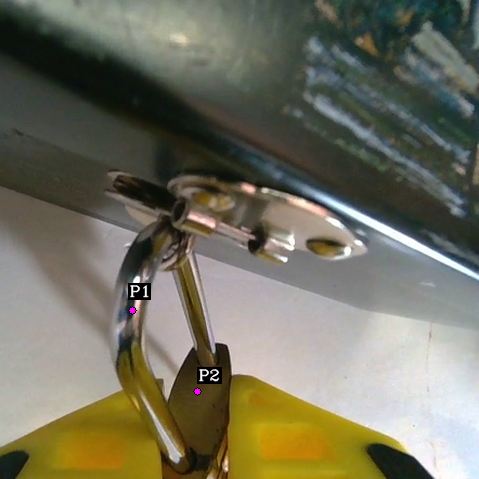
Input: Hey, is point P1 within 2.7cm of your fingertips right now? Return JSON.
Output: {"estimate": false}
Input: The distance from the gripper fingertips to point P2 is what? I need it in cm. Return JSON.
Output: {"estimate_cm": 0.6}
